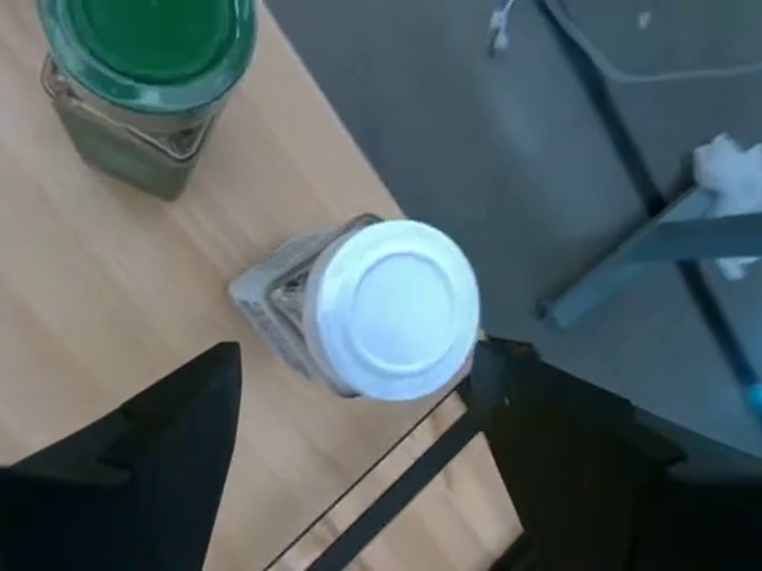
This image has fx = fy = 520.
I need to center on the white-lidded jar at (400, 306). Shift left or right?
right

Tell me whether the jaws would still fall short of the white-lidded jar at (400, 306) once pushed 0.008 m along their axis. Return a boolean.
True

